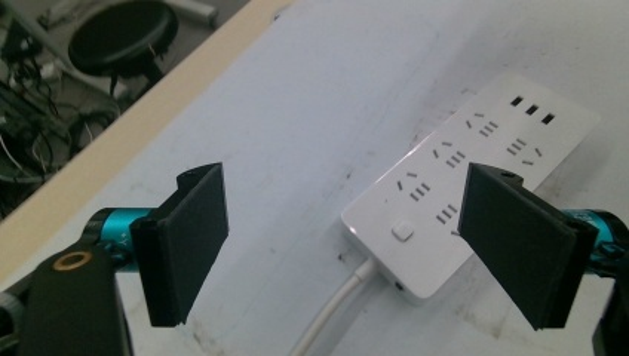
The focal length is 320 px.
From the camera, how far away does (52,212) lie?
342 millimetres

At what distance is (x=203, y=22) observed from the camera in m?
1.548

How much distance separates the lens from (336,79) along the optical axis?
35.8 cm

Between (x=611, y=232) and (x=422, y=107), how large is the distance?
0.867ft

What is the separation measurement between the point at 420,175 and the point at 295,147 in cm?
12.5

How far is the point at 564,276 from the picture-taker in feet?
0.226

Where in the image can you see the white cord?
[328,307]

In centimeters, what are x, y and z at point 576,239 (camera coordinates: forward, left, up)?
(6.6, -5.4, -1.3)

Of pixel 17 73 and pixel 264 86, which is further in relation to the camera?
pixel 17 73

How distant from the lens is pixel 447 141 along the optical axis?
266mm

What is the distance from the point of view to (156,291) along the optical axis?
7.4 cm

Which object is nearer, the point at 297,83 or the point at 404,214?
the point at 404,214

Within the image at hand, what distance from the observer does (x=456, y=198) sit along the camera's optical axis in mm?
241

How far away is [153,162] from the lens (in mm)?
337

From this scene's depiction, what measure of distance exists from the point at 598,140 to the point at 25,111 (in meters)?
1.700

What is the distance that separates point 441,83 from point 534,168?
133 mm

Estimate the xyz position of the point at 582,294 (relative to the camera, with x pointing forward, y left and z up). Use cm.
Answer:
(22.5, -18.8, -8.2)

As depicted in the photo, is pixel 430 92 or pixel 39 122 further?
pixel 39 122
